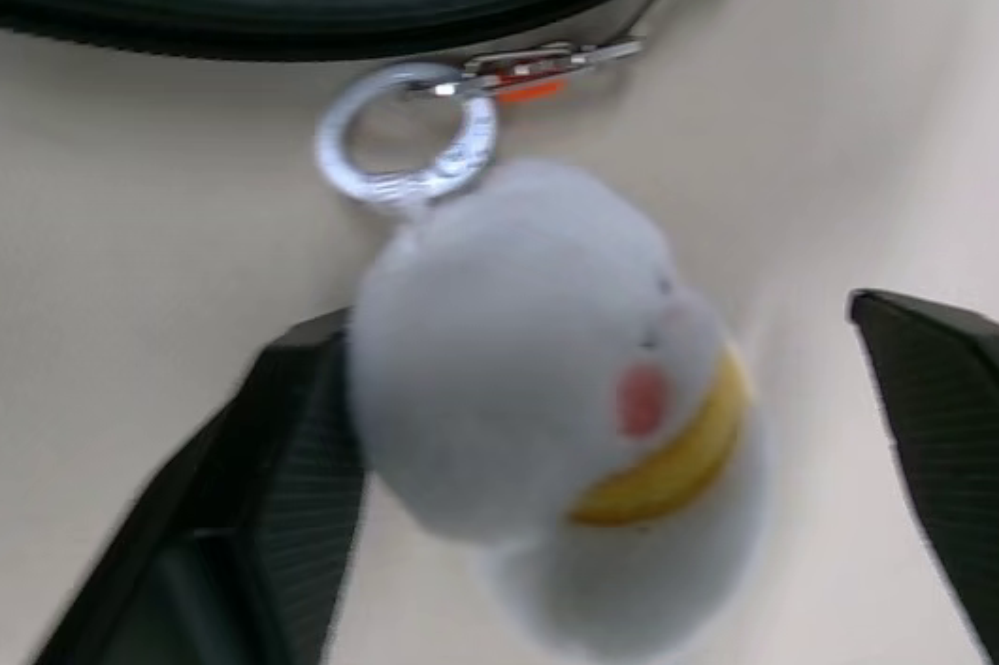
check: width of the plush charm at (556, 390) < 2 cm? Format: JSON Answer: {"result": false}
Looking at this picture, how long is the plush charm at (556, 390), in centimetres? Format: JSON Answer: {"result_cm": 6.3}
